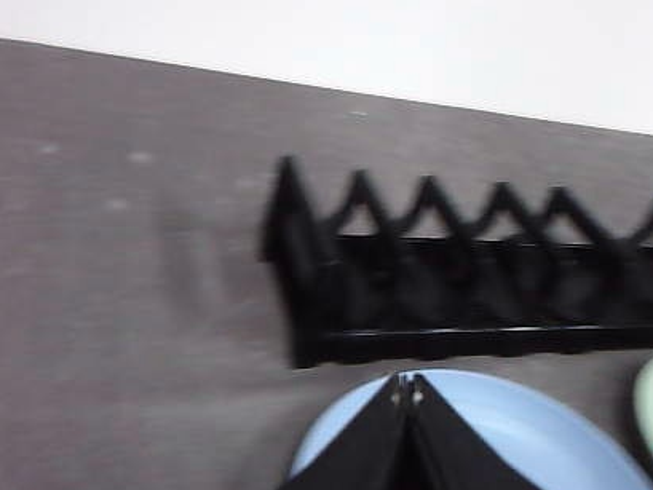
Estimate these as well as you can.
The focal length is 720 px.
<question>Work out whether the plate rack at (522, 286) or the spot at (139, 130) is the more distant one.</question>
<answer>spot at (139, 130)</answer>
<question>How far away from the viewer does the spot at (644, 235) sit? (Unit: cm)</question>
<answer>60.3</answer>
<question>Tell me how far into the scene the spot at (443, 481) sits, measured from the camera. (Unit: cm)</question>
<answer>9.0</answer>
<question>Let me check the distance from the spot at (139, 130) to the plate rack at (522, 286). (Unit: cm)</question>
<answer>33.9</answer>
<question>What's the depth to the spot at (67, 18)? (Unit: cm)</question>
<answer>70.6</answer>
